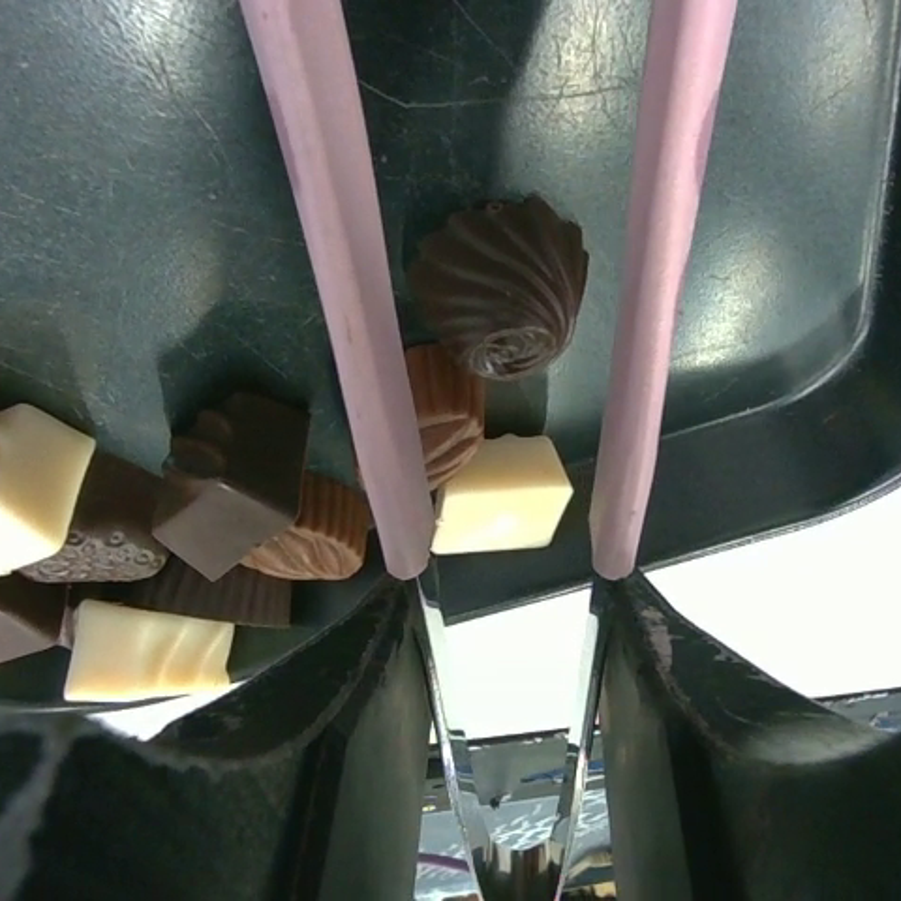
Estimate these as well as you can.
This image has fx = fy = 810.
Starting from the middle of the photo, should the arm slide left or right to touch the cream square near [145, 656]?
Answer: left
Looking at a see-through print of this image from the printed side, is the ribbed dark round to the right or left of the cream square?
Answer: right
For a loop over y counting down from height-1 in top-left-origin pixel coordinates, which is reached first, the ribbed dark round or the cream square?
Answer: the cream square
